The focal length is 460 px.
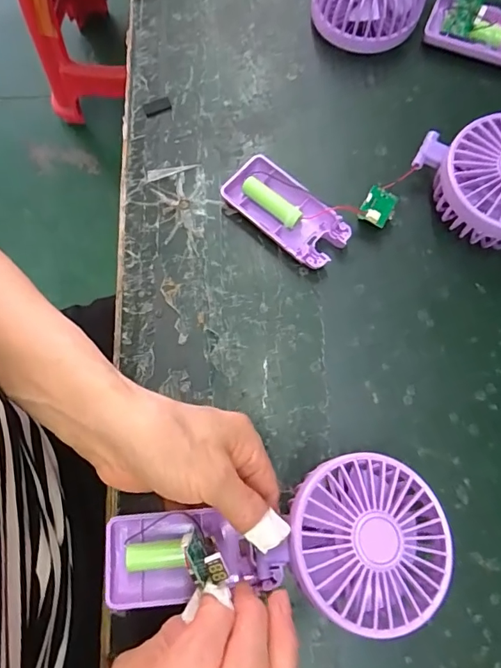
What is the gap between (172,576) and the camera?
9.62 inches

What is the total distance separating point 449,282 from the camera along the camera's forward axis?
1.084ft

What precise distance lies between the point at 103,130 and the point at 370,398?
3.566ft

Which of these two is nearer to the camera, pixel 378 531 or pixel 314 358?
pixel 378 531

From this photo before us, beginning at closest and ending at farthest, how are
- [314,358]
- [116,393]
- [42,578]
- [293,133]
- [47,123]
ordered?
[116,393] < [42,578] < [314,358] < [293,133] < [47,123]

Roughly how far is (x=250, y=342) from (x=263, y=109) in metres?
0.194

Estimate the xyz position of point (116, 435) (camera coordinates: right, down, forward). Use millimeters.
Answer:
(-64, 48, 215)

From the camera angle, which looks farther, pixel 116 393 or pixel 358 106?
pixel 358 106

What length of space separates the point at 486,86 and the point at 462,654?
407 millimetres

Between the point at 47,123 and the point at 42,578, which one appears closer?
the point at 42,578

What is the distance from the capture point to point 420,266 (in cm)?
33.5

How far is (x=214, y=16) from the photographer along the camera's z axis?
388 millimetres

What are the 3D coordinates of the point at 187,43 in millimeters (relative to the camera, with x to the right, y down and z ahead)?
(-54, -247, 380)

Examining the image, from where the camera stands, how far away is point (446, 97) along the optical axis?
0.376 meters

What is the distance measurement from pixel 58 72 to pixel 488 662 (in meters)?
1.225

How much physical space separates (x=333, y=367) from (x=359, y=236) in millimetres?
103

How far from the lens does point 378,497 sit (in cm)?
25.2

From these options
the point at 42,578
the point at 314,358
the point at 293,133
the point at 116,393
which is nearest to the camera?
the point at 116,393

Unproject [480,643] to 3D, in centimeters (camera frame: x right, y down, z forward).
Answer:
(13.5, 18.2, 27.9)

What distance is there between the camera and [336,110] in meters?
0.362

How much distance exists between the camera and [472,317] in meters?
0.324

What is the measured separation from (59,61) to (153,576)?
112.0 centimetres

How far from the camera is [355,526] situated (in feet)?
0.795
